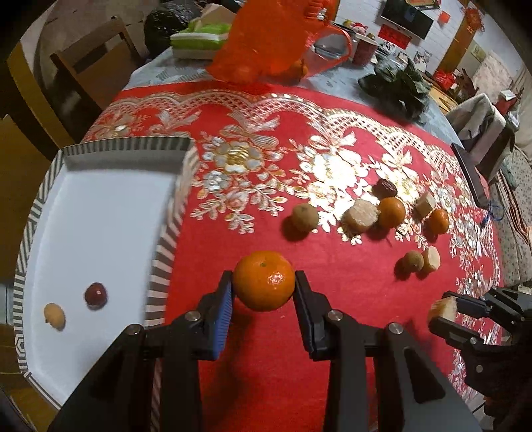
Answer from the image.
What's the actual width across the glossy orange mandarin at <263, 281>?
3.3 centimeters wide.

closest to cam between the red-clothed desk at <213, 266> and the glossy orange mandarin at <263, 281>?
The glossy orange mandarin is closer.

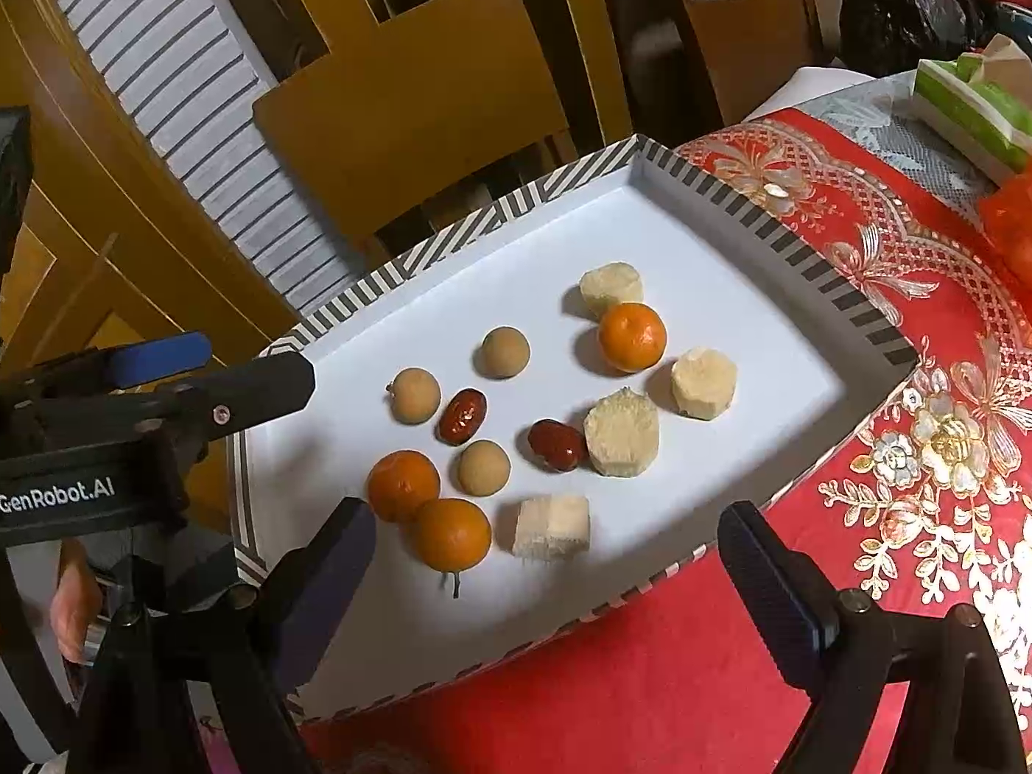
What's the actual width across the pale peeled chunk at <551, 526>?
2.9 centimeters wide.

closest to cam between the pale peeled chunk at <551, 526> and the tray at <473, 222>?
The pale peeled chunk is closer.

